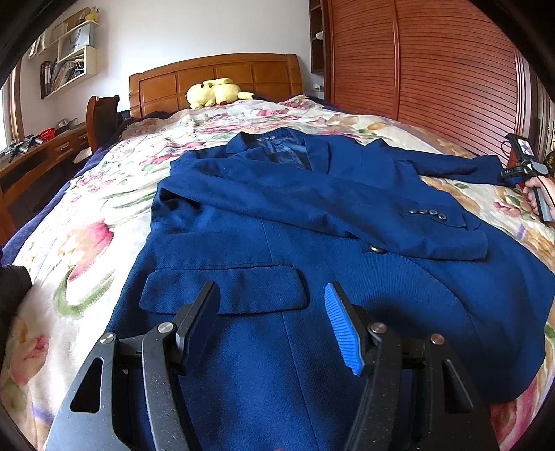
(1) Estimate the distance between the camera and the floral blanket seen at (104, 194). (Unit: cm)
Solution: 36.1
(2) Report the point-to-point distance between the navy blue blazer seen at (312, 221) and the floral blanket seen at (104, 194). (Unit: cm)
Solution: 44.6
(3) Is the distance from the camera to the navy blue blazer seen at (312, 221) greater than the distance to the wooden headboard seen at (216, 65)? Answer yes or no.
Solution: No
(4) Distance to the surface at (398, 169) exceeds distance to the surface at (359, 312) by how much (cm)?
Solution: 24.6
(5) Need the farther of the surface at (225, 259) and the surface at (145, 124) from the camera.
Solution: surface at (145, 124)
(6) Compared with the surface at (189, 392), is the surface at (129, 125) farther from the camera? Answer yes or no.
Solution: Yes
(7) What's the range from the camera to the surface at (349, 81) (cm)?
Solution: 109.8
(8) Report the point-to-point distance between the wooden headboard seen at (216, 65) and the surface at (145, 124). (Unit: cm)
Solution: 75.1
